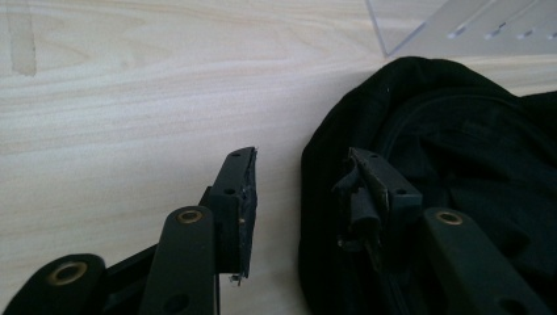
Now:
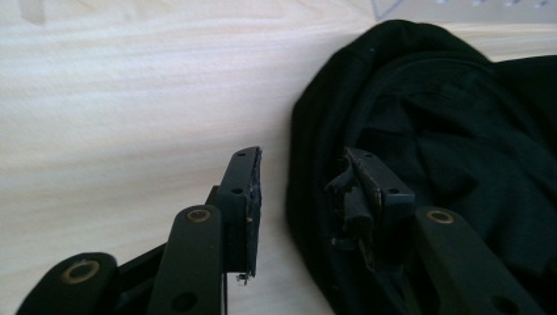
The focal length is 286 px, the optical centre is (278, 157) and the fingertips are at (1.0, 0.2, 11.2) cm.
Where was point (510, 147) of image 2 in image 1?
[551, 190]
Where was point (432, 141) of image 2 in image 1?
[466, 189]
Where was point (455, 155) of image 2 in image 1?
[495, 206]
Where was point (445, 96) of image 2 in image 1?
[467, 134]
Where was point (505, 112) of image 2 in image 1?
[533, 148]
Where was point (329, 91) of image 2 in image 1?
[342, 136]
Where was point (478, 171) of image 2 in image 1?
[525, 224]
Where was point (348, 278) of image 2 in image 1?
out of view
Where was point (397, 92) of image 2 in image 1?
[415, 132]
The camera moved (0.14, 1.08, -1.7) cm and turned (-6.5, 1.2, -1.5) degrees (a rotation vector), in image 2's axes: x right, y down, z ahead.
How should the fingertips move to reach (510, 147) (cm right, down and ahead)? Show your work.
Same point in image 1: (551, 190)
Lens distortion: small
With the camera's turn undone = (551, 190) rotated by (6.5, -1.2, 1.5) degrees = (537, 164)
Parallax in x = 537 − 510 = 27 px
Pixels from centre = 537 − 278 = 259 px
Depth = (focal length × move right − pixels from centre × move ahead) / parallax = (286 × 0.14 − 259 × (-1.7)) / 27 = (40.04 − (-440.3)) / 27 = 480.34 / 27 = 17.8 cm
Right of the camera ≈ 14.6 cm
Down from the camera ≈ -0.6 cm
Offset = (right, down, depth) − fingertips = (14.6, -0.6, 17.8) − (1.0, 0.2, 11.2) = (13.6, -0.8, 6.6) cm
Between the fingers? no
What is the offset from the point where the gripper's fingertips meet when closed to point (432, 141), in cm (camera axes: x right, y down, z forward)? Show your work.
Same point in image 1: (466, 189)
Lens distortion: small
With the camera's turn undone = (466, 189) rotated by (6.5, -1.2, 1.5) degrees = (456, 161)
Parallax in x = 456 − 432 = 24 px
Pixels from centre = 456 − 278 = 178 px
Depth = (focal length × move right − pixels from centre × move ahead) / parallax = (286 × 0.14 − 178 × (-1.7)) / 24 = (40.04 − (-302.6)) / 24 = 342.64 / 24 = 14.3 cm
Right of the camera = (x − centre x) × depth / focal length = (432 − 278) × 14.3 / 286 = 7.7 cm
Down from the camera = (y − centre y) × depth / focal length = (141 − 157) × 14.3 / 286 = -0.8 cm
Offset = (right, down, depth) − fingertips = (7.7, -0.8, 14.3) − (1.0, 0.2, 11.2) = (6.7, -1.0, 3.1) cm
Between the fingers? no
